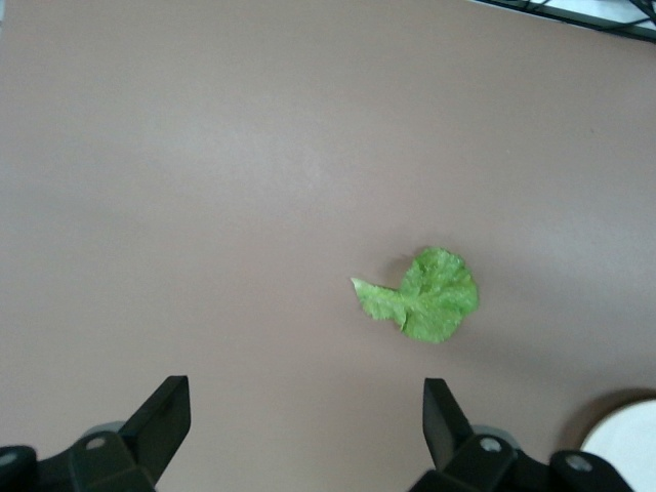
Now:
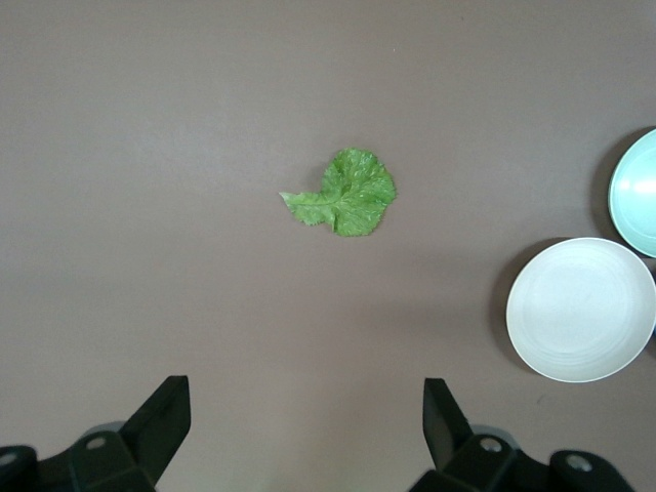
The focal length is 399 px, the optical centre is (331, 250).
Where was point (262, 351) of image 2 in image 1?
[298, 437]
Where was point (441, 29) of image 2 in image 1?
[565, 138]
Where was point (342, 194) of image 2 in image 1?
[420, 294]
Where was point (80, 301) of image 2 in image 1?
[120, 345]
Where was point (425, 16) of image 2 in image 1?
[551, 122]
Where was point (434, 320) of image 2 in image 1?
hidden
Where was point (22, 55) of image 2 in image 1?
[115, 88]
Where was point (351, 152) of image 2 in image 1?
[439, 253]
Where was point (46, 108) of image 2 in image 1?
[127, 143]
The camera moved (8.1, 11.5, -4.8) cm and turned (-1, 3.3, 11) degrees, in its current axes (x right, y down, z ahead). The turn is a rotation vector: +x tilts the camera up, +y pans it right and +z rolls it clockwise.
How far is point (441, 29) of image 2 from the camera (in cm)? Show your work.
Same point in image 1: (565, 138)
Lens distortion: small
With the camera's turn undone = (565, 138) rotated by (1, -3.3, -11) degrees = (511, 94)
Shift in x = 511 - 441 = 70 px
Pixels from centre = 511 - 331 = 180 px
Depth = (focal length * move right - pixels from centre * move ahead) / shift = (399 * 8.1 - 180 * (-4.8)) / 70 = (3231.9 - (-864)) / 70 = 4095.9 / 70 = 58.5 cm
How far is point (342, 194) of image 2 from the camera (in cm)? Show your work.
Same point in image 1: (420, 294)
Lens distortion: small
With the camera's turn undone = (420, 294) rotated by (1, -3.3, -11) degrees = (402, 271)
Shift in y = 271 - 194 = 77 px
Pixels from centre = 271 - 250 = 21 px
Depth = (focal length * move down - pixels from centre * move ahead) / shift = (399 * 11.5 - 21 * (-4.8)) / 77 = (4588.5 - (-100.8)) / 77 = 4689.3 / 77 = 60.9 cm
